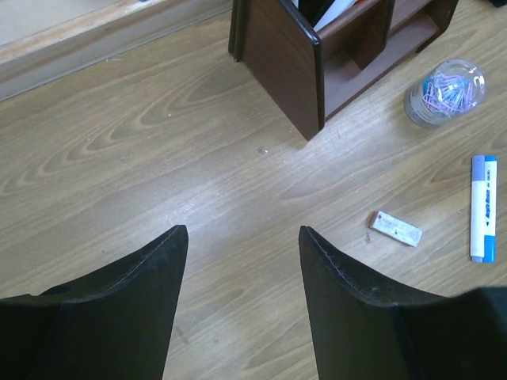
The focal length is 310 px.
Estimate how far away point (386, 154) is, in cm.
35.7
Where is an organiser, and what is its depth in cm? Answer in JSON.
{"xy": [314, 71], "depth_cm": 24.2}
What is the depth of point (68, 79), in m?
0.34
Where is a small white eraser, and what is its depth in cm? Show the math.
Position in the image: (404, 233)
Edges: (373, 218), (419, 239)
Size in pixels = sqrt((419 - 373)**2 + (239 - 218)**2) = 51 px
Real size ~ 5.6 cm
Depth = focal length * real size / size in pixels = 310 * 5.6 / 51 = 34.0 cm
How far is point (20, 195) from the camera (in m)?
0.32
